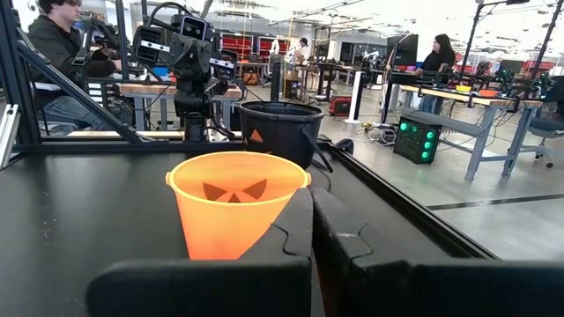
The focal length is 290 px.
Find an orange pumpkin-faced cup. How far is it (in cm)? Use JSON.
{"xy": [235, 187], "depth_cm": 38.0}
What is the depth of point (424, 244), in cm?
40.5
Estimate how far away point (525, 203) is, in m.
2.507
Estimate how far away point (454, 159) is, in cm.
354.7
